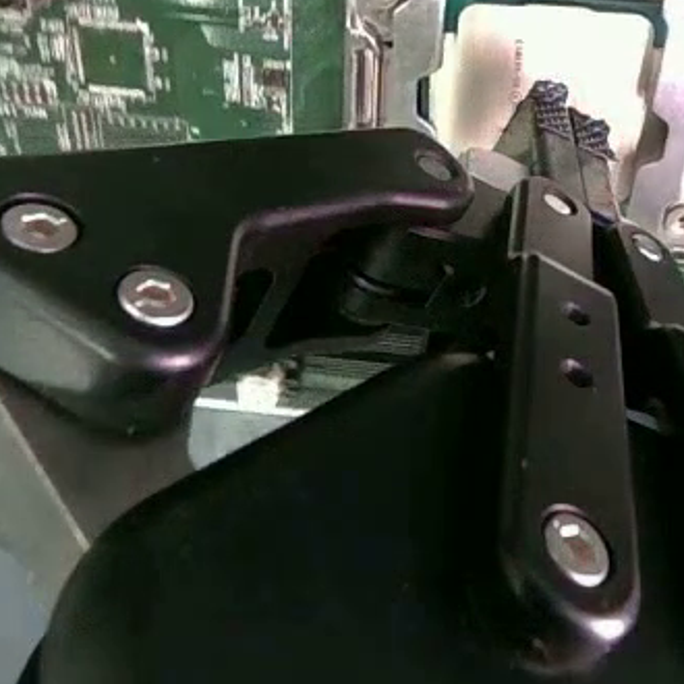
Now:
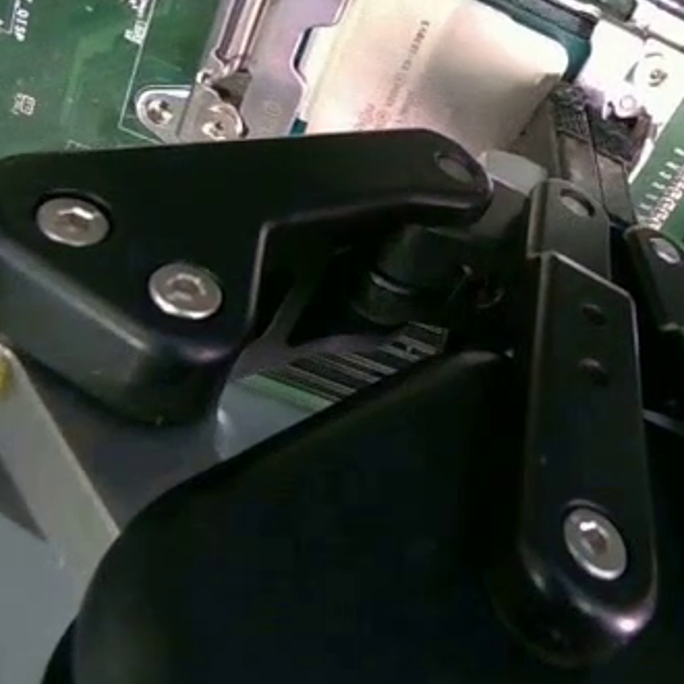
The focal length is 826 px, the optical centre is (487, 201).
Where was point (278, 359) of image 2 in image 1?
on the gripper
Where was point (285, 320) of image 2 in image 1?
on the gripper
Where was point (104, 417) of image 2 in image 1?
on the gripper
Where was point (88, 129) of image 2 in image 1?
hidden
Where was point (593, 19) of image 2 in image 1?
out of view
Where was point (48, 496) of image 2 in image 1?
on the gripper
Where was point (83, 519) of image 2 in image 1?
on the gripper
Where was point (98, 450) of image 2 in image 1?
on the gripper
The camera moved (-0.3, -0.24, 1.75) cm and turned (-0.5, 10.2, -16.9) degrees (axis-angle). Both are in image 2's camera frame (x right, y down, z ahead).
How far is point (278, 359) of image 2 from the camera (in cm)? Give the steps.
In image 1: it moves with the camera, so can't triangulate
Estimated depth: about 10.1 cm
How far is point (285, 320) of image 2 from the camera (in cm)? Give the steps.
In image 1: it moves with the camera, so can't triangulate
Estimated depth: about 10.2 cm
